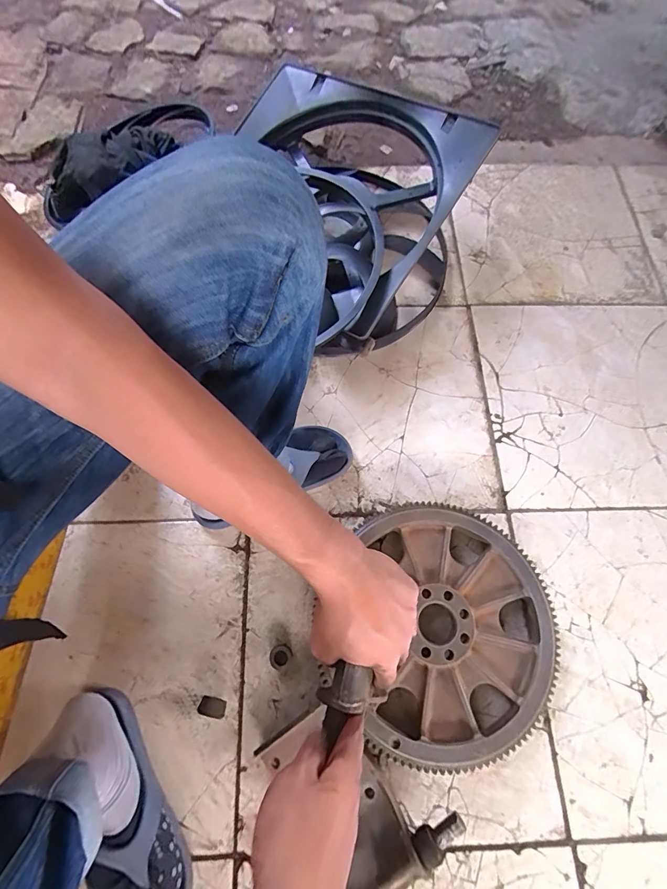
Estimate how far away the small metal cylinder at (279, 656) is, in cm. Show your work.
Opposite edges: (279, 643), (279, 670)
Actual span ~ 3.6 cm
Apparent span = 670 - 643 = 27 px
Focal length ~ 400 px
Distance = focal length * actual span / apparent span = 400 * 3.6 / 27 = 53.3 cm
